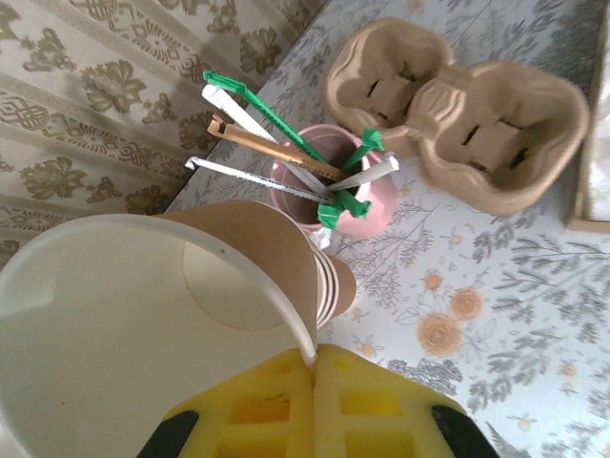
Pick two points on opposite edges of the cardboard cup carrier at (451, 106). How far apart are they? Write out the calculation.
True size ≈ 21.5 cm
Opposite edges: (343, 48), (564, 167)
Size in pixels = √((564 - 343)² + (167 - 48)²) = 251 px
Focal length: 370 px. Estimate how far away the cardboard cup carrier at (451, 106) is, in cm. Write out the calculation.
Distance from the camera = focal length · true size / size in pixels = 370 · 21.5 / 251 = 31.7 cm
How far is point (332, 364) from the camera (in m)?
0.081
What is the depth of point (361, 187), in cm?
31.6
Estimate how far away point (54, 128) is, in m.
0.418
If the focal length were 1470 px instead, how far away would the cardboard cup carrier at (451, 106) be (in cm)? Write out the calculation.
Distance from the camera = focal length · true size / size in pixels = 1470 · 21.5 / 251 = 125.9 cm
